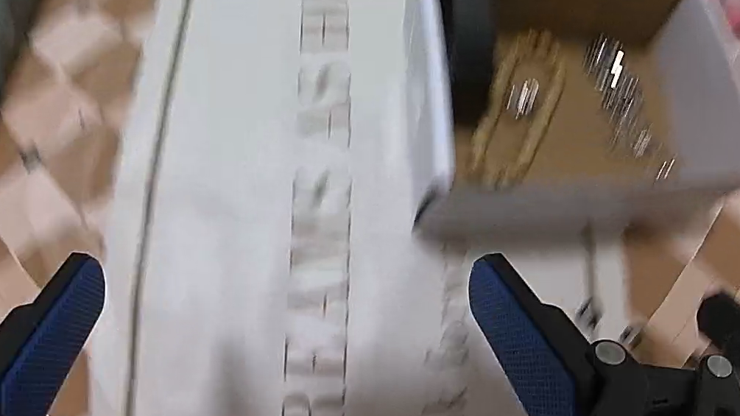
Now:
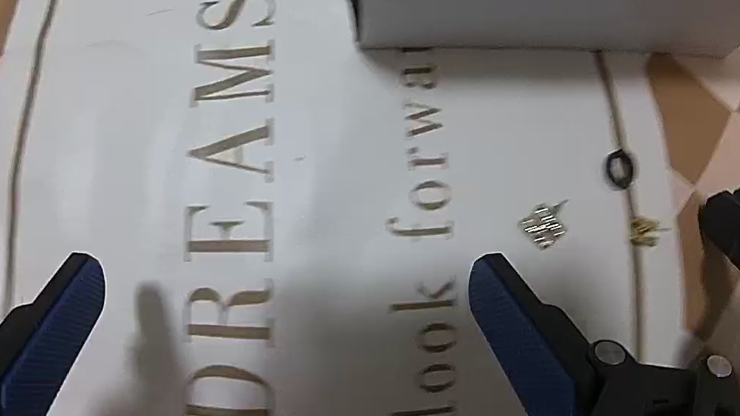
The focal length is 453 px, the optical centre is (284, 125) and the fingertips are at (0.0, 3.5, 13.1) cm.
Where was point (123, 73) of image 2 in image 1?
[229, 230]
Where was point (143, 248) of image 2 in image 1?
[248, 364]
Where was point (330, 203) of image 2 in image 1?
[387, 342]
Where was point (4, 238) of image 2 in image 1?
[126, 355]
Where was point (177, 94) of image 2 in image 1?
[275, 251]
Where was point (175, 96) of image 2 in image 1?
[273, 253]
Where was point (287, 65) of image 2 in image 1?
[361, 239]
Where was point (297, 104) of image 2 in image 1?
[368, 270]
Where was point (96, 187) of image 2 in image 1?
[209, 320]
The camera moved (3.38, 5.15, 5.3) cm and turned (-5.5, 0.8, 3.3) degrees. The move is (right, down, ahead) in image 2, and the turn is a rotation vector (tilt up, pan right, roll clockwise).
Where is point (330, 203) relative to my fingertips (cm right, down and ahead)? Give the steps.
In image 1: (387, 342)
Lens distortion: too large to triangulate
Depth ≈ 13.7 cm
Right of the camera = (x - centre x) × depth / focal length = (330 - 284) × 13.7 / 453 = 1.4 cm
Down from the camera = (y - centre y) × depth / focal length = (203 - 125) × 13.7 / 453 = 2.4 cm
From the fingertips = (right, down, depth) - fingertips = (1.4, 2.4, 13.7) - (0.0, 3.5, 13.1) = (1.4, -1.1, 0.6) cm
Between the fingers? maybe
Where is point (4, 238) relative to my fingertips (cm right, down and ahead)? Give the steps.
In image 1: (126, 355)
Lens distortion: too large to triangulate
Depth ≈ 14.6 cm
Right of the camera ≈ -10.7 cm
Down from the camera ≈ 4.3 cm
From the fingertips = (right, down, depth) - fingertips = (-10.7, 4.3, 14.6) - (0.0, 3.5, 13.1) = (-10.7, 0.8, 1.5) cm
Between the fingers? no
